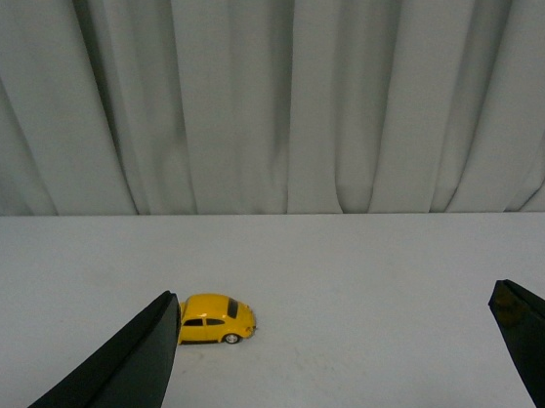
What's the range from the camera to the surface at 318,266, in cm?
Approximately 52.0 cm.
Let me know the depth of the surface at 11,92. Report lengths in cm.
Approximately 52.7 cm.
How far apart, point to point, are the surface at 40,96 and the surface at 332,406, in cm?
Approximately 52.2 cm.
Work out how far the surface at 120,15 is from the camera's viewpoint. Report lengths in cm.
Approximately 46.9 cm.
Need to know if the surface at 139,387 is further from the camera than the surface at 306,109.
No.
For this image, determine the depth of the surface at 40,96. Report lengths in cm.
Approximately 52.8 cm.
